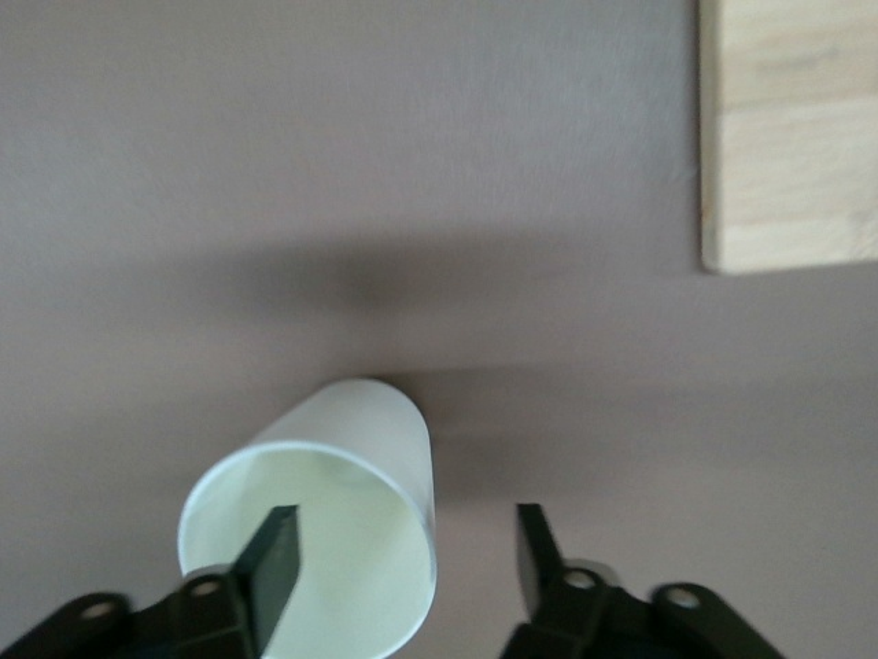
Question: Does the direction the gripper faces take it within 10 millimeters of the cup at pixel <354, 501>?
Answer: no

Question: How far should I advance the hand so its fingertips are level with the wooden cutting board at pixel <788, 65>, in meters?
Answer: About 0.022 meters along the axis.

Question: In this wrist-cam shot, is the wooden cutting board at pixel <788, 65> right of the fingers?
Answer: yes

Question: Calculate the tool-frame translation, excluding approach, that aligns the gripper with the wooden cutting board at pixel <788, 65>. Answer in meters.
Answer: The gripper should go 0.123 meters right and 0.144 meters up.

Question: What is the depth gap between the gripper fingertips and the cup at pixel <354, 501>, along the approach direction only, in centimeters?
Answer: Approx. 5.1 centimeters.

